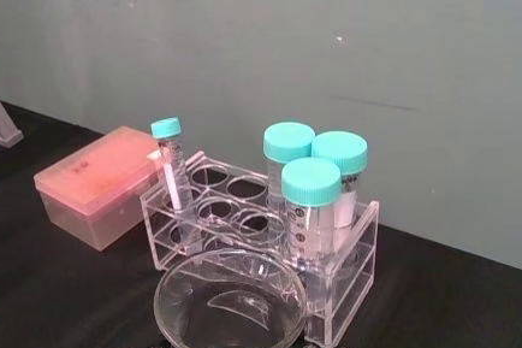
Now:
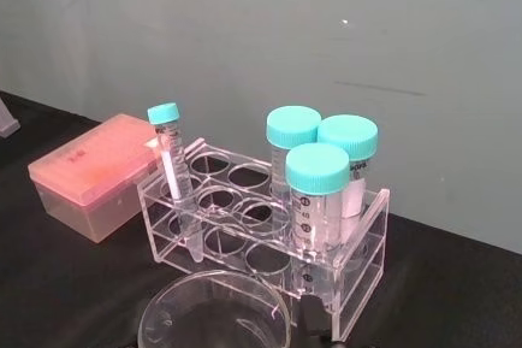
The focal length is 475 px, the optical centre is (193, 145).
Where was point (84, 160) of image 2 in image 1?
[88, 171]
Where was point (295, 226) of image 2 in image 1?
[290, 236]
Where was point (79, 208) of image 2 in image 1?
[84, 218]
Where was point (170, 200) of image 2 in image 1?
[171, 210]
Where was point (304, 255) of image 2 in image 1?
[299, 263]
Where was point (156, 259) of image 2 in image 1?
[157, 267]
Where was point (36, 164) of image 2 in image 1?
[41, 174]
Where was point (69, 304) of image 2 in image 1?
[73, 309]
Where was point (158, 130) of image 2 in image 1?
[160, 143]
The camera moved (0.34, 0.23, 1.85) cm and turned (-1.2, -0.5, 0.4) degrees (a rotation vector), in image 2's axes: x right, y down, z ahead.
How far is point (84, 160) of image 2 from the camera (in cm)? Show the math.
Match in image 1: (88, 171)
Lens distortion: small
Without the rotation = (88, 171) rotated by (1.2, 0.5, -0.4) degrees = (93, 162)
Shift in x = 93 - 84 = 9 px, too small to triangulate
Depth ≈ 42.2 cm
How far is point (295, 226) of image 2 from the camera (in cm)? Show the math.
Match in image 1: (290, 236)
Lens distortion: small
Without the rotation = (290, 236) rotated by (1.2, 0.5, -0.4) degrees = (295, 225)
Shift in y = 225 - 226 = -1 px, too small to triangulate
Depth ≈ 27.2 cm
